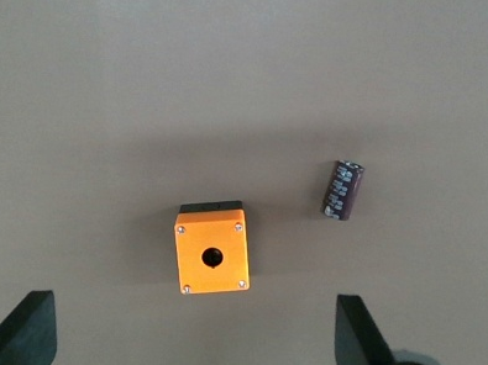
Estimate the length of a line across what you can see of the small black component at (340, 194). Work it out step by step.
Real span ≈ 6.5 cm
Edge pixels: (333, 217), (352, 161)
Span in pixels = √((352 - 333)² + (217 - 161)²) = 59 px
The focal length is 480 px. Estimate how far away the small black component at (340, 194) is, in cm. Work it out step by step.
Depth = focal length · real span / span in pixels = 480 · 6.5 / 59 = 52.9 cm
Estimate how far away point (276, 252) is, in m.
0.557
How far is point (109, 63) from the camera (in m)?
0.512
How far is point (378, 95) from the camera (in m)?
0.524
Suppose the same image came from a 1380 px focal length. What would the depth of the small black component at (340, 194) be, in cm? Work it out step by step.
Depth = focal length · real span / span in pixels = 1380 · 6.5 / 59 = 152.0 cm
